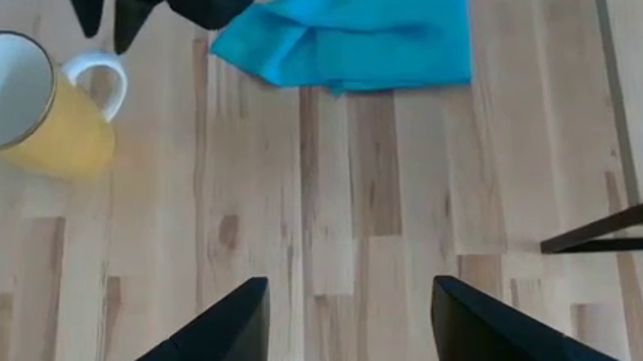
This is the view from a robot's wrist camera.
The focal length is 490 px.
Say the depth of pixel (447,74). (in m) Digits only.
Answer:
0.447
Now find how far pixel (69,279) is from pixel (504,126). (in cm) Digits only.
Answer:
41.6
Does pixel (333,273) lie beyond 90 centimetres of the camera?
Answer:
No
